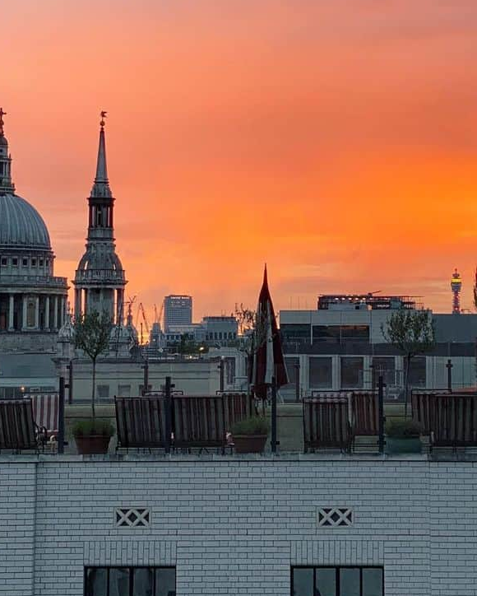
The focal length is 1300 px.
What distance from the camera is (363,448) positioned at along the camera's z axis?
20.6m

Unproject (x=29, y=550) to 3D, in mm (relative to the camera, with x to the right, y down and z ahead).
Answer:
(-2999, 3604, 18961)

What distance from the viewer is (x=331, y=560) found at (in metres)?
19.0

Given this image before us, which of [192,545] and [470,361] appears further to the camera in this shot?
[470,361]

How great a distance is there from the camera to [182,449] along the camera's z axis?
2004 cm

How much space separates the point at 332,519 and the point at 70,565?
3.84m

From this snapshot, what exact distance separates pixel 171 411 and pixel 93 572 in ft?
8.45

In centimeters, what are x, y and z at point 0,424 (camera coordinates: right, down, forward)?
(-362, 192, 1999)

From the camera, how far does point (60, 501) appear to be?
1914cm

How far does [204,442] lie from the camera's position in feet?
65.8

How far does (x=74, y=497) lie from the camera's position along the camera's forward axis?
19.2m

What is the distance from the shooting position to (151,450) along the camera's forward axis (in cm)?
1959

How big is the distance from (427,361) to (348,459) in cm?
6208

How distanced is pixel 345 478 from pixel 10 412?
516 centimetres

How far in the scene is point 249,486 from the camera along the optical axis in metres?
19.1

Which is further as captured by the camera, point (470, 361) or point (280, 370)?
point (470, 361)

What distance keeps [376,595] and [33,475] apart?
5241 mm

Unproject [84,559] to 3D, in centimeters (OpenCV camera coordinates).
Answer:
(-222, 376, 1908)

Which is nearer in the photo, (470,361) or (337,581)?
(337,581)

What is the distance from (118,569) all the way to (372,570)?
366 centimetres

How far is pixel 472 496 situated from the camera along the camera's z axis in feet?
62.0
